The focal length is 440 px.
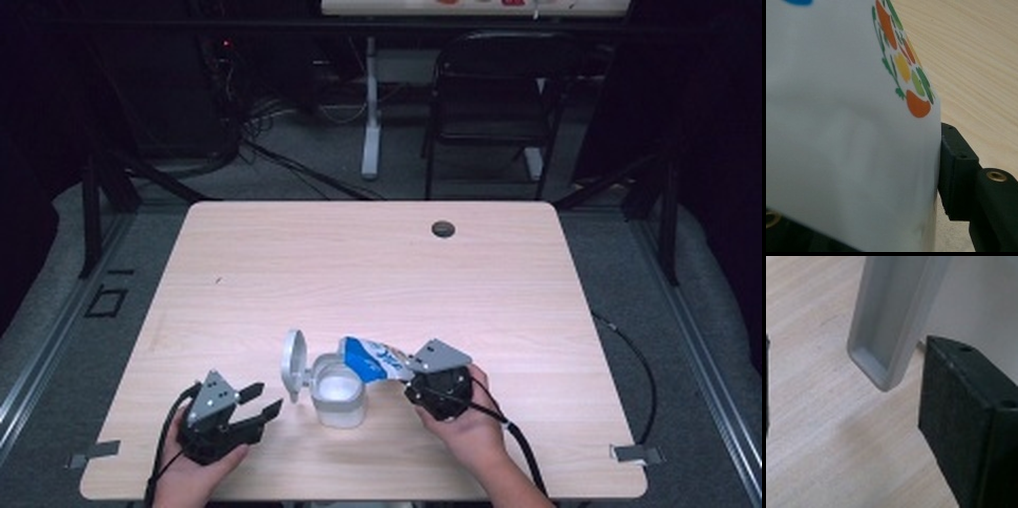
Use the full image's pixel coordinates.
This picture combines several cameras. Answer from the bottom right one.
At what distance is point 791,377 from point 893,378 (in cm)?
5.0

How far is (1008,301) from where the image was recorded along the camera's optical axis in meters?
0.14

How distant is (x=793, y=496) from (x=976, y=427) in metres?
0.08

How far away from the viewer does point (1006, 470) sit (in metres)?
0.09

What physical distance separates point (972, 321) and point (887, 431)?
1.95 inches

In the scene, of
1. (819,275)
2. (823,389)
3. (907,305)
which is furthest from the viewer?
(819,275)

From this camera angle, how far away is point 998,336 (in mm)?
150

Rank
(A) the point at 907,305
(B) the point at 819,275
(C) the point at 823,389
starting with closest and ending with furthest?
(A) the point at 907,305
(C) the point at 823,389
(B) the point at 819,275

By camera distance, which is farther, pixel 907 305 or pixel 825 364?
pixel 825 364

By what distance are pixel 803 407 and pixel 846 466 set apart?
0.092 ft

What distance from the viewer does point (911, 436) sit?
0.542ft

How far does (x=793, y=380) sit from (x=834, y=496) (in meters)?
0.05

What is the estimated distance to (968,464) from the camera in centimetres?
9.1

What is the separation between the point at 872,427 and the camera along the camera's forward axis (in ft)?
0.54

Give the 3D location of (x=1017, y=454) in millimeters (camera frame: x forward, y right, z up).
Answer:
(85, 22, -13)

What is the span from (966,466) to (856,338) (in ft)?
0.21

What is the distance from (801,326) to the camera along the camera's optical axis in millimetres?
186

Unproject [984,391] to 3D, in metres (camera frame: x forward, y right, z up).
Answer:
(0.088, 0.017, -0.002)

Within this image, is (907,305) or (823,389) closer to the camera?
(907,305)

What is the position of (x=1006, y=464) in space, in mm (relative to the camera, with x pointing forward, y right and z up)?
(86, 20, -15)

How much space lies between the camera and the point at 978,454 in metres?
0.09

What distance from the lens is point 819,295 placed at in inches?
7.78
